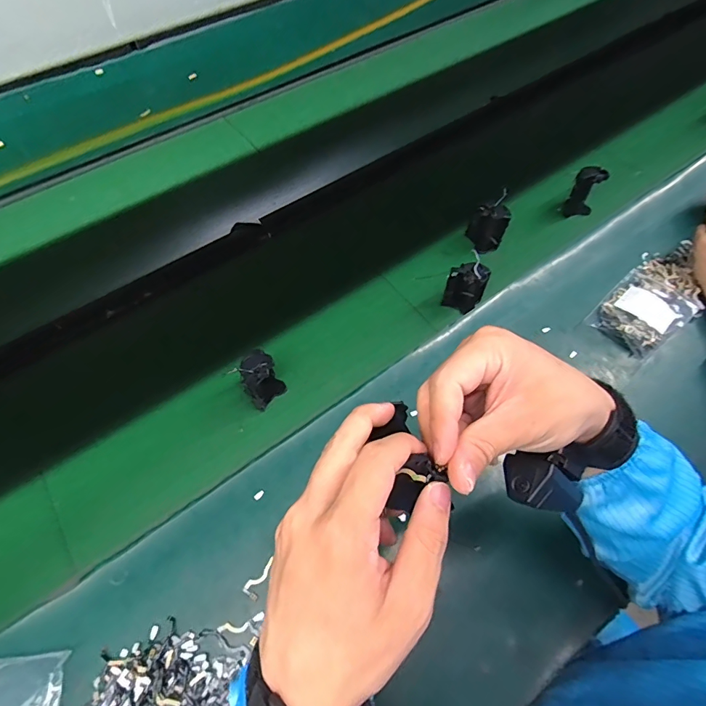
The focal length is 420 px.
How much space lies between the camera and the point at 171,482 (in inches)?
18.82

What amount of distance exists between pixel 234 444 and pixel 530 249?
1.662 feet

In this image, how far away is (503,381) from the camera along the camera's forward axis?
0.824 feet

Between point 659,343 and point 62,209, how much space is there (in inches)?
35.87

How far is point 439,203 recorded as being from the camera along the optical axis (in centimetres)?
89.1

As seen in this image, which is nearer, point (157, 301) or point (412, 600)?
point (412, 600)

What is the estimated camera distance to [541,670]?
391 mm

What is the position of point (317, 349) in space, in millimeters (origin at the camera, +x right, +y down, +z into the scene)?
(-49, -5, 572)

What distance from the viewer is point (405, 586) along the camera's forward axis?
7.97 inches

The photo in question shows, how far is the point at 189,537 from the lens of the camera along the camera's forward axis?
1.464ft

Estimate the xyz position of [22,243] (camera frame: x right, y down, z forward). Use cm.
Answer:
(-52.1, -17.3, 66.5)

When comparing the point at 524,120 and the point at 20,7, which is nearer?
the point at 20,7

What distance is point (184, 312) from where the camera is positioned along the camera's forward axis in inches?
25.65

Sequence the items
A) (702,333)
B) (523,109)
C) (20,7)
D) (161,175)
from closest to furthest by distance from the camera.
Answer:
(20,7), (702,333), (161,175), (523,109)

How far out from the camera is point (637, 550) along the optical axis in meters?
0.320

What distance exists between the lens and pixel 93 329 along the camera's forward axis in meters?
0.582

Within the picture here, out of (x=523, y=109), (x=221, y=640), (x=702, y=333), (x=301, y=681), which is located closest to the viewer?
(x=301, y=681)

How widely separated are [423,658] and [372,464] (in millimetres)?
307

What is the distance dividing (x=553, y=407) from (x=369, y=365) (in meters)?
0.320

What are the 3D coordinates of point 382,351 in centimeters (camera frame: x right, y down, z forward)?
(3.9, -0.1, 56.2)

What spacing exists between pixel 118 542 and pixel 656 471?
50.3 cm

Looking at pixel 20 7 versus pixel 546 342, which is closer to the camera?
pixel 20 7
